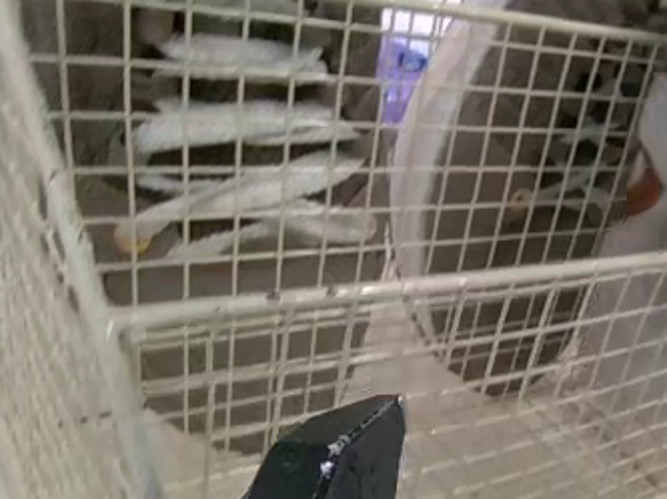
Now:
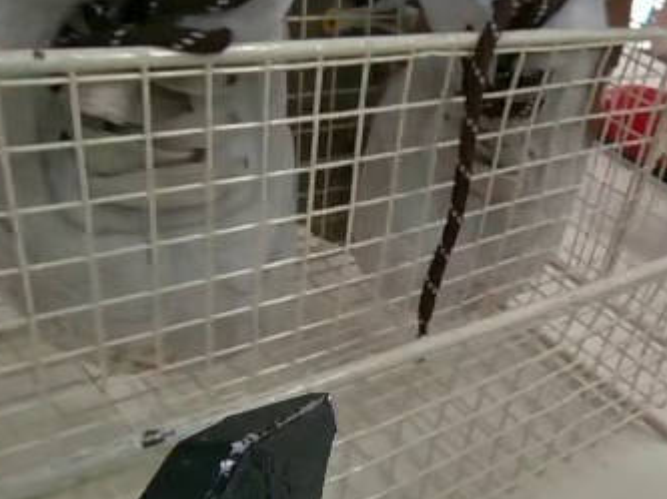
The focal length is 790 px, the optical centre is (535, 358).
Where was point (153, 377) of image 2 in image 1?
out of view
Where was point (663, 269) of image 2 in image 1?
out of view
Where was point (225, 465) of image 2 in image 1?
on the gripper
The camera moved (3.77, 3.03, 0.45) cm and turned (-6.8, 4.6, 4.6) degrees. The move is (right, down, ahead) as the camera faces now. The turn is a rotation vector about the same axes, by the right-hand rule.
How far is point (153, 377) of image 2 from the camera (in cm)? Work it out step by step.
In image 1: out of view, so can't triangulate
Estimated depth ≈ 27.4 cm
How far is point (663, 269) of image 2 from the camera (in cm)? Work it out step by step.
In image 1: out of view, so can't triangulate
Estimated depth ≈ 22.9 cm
